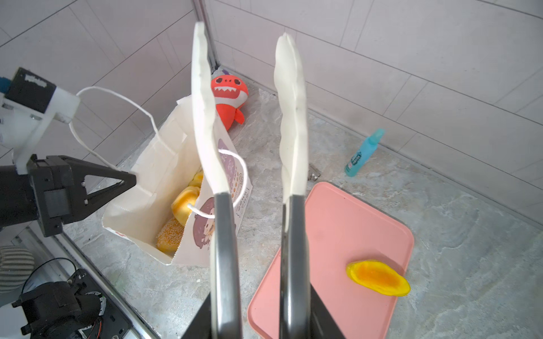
After spinning the image a half circle, would the paper bag at pixel (138, 212) lie left or right of centre?
[A] left
[B] right
-> B
After spinning the image a half circle, would the blue bottle at pixel (368, 147) lie left or right of centre?
[A] left
[B] right
-> A
